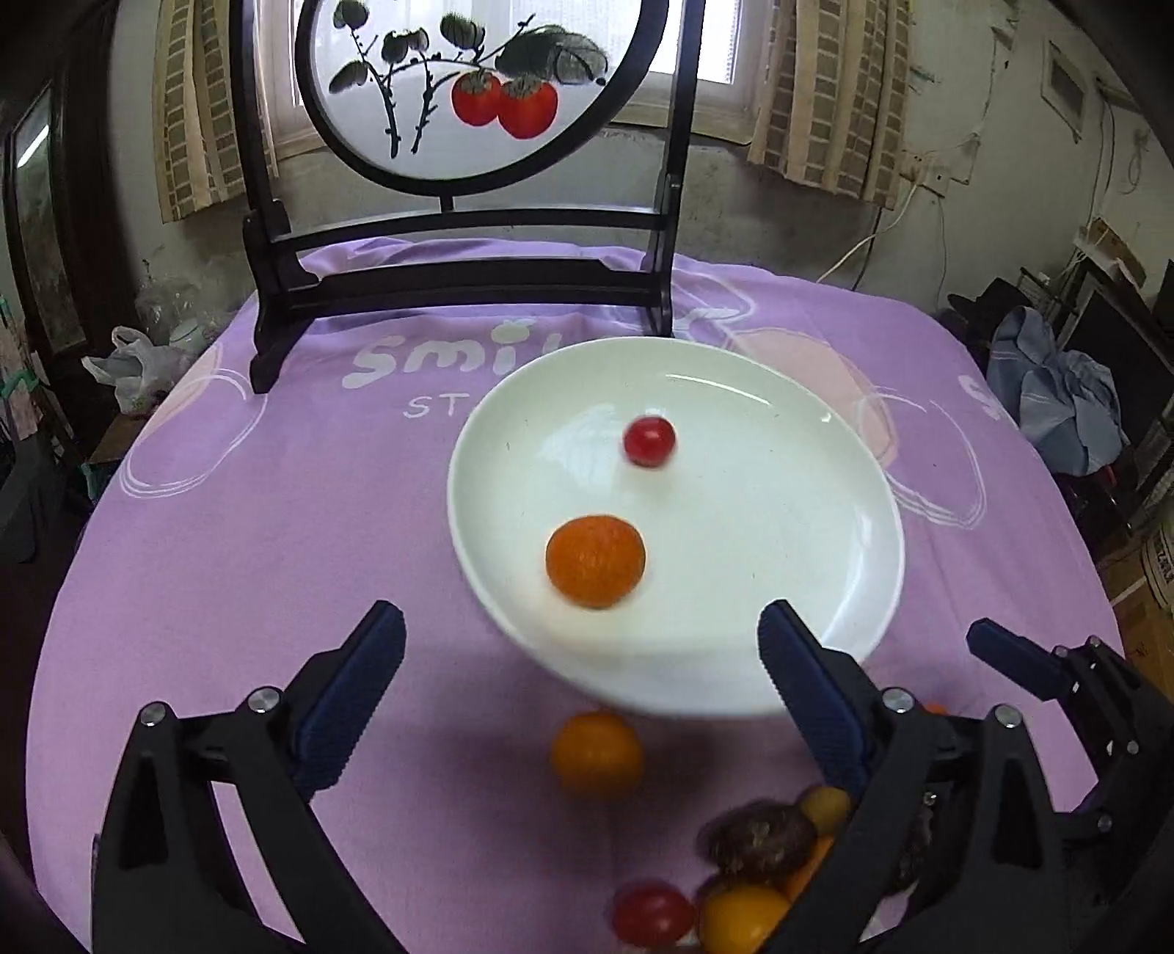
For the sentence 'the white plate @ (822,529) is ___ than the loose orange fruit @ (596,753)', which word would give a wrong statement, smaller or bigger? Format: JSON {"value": "smaller"}
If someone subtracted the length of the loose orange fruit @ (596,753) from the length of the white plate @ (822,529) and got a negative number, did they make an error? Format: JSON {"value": "yes"}
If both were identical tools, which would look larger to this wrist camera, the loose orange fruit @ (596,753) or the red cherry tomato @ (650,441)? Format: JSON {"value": "the loose orange fruit"}
